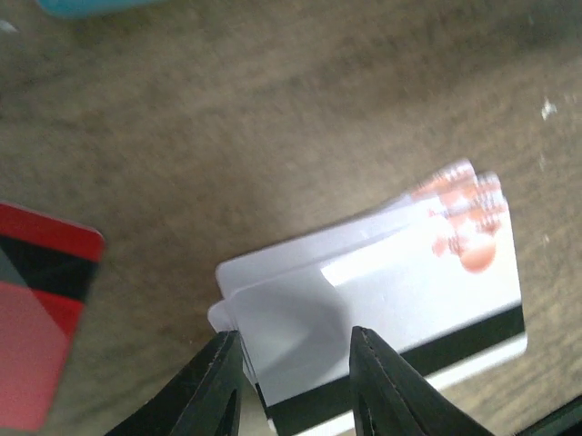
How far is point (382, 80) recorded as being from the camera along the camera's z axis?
93 mm

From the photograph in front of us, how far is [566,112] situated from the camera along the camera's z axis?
0.351 ft

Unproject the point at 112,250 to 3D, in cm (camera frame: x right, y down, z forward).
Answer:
(-4.4, 0.7, 8.6)

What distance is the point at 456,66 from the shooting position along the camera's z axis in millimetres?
97

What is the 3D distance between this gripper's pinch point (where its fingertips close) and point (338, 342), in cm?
1.4

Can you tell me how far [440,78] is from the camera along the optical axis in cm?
9.7

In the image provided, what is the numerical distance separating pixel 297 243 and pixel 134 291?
0.142 ft

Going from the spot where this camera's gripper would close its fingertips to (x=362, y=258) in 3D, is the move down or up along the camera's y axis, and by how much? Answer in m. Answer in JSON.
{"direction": "up", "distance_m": 0.024}

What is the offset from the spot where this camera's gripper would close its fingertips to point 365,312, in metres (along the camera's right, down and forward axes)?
(0.020, -0.008, 0.008)

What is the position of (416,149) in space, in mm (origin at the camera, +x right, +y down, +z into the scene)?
(34, -20, 99)

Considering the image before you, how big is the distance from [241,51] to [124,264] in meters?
0.059

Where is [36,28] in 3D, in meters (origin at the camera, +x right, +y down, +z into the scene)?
(-0.055, -0.041, 0.075)

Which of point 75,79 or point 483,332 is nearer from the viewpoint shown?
point 75,79

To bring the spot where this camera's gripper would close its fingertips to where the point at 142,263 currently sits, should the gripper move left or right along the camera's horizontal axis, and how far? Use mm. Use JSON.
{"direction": "left", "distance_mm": 38}

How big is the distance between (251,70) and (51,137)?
0.048 metres

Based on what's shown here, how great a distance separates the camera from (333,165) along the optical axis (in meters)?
0.094

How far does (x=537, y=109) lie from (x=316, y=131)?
69 millimetres

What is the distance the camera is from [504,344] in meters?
0.117

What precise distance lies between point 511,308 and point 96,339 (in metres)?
0.123

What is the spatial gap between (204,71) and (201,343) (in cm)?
6.9

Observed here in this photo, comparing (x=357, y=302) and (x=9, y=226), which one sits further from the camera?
(x=357, y=302)

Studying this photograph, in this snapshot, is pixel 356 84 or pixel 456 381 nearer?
pixel 356 84

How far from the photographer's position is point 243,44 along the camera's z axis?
0.277ft

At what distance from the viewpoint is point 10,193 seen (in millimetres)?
79

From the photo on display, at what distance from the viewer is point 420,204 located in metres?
0.102
